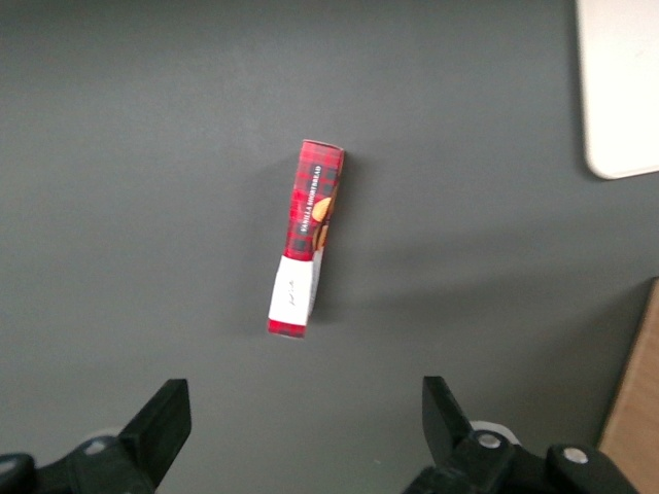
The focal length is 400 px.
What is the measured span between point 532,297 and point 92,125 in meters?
0.602

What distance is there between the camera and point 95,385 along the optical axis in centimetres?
56.8

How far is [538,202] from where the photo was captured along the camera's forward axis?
1.627 feet

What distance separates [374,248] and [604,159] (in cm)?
30.0

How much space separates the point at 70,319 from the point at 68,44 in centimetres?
35.1

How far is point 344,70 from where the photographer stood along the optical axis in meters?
0.470

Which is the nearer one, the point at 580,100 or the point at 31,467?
the point at 31,467

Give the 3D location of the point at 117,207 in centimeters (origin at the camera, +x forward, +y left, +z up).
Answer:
(51.2, 27.6, 5.8)

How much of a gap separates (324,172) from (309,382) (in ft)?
1.004

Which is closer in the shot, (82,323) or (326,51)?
(326,51)

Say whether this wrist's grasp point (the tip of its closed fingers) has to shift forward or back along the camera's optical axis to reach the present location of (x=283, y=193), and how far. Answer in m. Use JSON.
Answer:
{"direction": "forward", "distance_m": 0.339}

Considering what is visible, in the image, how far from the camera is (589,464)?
3.57 inches

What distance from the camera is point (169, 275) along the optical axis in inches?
20.85

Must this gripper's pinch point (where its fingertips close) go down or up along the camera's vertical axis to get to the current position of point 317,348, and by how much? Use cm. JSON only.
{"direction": "down", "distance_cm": 7.9}

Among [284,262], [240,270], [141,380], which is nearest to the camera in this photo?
[284,262]

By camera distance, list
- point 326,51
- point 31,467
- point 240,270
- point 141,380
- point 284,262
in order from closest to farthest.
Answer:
point 31,467, point 284,262, point 326,51, point 240,270, point 141,380

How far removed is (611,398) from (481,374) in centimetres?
18.3

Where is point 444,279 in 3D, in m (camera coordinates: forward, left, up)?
(0.520, -0.146, -0.035)

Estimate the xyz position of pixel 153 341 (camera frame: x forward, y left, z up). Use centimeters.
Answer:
(55.0, 24.7, -12.3)

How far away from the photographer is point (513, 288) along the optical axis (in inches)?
20.46

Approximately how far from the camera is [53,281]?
536 millimetres

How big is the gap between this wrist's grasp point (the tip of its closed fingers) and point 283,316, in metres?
0.272

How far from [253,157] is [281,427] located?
37.9cm

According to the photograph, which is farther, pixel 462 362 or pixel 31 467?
pixel 462 362

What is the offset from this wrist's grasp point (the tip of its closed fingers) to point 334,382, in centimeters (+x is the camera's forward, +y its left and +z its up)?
(39.2, -1.5, -12.9)

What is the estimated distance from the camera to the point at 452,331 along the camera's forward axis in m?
0.535

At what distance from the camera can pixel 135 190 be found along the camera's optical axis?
0.507 meters
